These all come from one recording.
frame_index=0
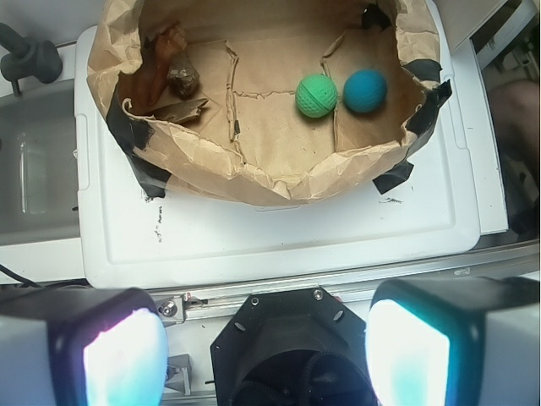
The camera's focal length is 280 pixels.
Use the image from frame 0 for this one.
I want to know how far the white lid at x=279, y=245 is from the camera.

The camera is 0.280 m from the white lid at x=279, y=245.

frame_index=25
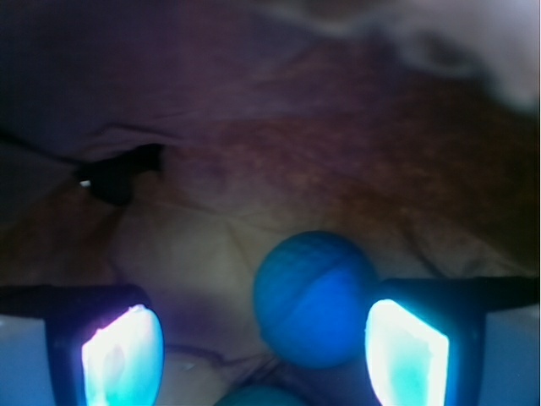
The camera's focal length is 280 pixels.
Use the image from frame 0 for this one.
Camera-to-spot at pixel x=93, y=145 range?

About 0.289 m from the camera.

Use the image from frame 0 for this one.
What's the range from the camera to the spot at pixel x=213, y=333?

It's 0.275 m away.

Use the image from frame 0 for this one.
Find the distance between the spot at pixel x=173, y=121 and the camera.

Close to 0.275 m.

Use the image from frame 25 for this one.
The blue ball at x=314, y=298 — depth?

I'd estimate 0.074 m.

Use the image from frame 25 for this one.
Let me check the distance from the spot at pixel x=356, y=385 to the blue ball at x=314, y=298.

Roughly 0.045 m in a straight line.

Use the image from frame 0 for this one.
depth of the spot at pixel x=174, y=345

I'd estimate 0.275 m.

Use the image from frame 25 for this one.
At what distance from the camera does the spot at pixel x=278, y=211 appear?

It's roughly 0.112 m from the lens.

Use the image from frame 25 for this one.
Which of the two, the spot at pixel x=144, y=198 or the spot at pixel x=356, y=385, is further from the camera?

That would be the spot at pixel x=144, y=198.

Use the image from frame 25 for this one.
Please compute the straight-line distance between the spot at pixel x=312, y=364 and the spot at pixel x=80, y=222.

Looks like 0.100 m.

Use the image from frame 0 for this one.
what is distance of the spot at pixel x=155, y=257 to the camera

Roughly 0.281 m from the viewpoint.

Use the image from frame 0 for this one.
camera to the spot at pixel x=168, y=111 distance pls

Approximately 0.279 m.

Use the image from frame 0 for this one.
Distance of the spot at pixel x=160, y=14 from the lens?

That's 0.258 m.

